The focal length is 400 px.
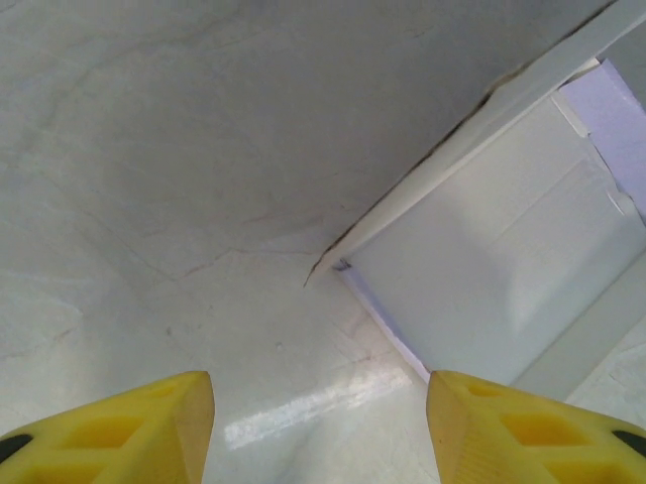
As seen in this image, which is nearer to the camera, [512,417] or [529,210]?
[512,417]

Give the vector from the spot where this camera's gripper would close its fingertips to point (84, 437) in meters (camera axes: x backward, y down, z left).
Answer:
(0.025, -0.001, 0.041)

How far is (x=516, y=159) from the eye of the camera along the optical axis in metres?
0.257

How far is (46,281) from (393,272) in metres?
0.188

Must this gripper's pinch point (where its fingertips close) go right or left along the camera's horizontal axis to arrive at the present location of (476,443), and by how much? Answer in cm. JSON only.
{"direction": "right", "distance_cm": 2.7}

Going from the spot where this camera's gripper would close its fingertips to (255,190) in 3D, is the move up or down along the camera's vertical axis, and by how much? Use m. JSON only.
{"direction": "up", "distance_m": 0.065}

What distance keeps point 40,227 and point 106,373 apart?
0.271 ft

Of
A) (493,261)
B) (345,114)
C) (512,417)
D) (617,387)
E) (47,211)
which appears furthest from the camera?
(617,387)

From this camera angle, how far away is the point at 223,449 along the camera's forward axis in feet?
0.718

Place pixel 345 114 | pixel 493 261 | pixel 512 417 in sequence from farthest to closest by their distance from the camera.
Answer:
pixel 493 261
pixel 345 114
pixel 512 417

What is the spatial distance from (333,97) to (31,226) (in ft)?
0.576

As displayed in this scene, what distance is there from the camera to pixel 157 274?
8.34 inches

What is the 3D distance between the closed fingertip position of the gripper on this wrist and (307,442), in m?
0.158

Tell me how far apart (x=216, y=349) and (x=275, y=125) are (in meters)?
0.129

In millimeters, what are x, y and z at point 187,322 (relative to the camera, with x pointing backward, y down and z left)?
(-215, 43, 71)

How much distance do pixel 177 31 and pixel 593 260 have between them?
0.299 m

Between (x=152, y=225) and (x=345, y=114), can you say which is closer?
(x=152, y=225)

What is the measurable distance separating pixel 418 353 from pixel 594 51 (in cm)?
23.8

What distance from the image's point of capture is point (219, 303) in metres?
0.219

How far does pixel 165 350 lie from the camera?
213mm

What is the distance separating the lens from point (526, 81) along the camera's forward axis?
25.8cm

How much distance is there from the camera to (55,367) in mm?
202

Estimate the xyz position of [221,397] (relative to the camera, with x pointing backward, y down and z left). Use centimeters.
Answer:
(-21.9, 8.6, 5.3)

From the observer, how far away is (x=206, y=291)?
0.217 metres

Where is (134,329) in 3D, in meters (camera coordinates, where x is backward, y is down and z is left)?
(-0.210, 0.046, 0.097)

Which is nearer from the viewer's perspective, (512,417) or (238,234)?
(512,417)

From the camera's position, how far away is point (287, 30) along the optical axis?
0.741ft
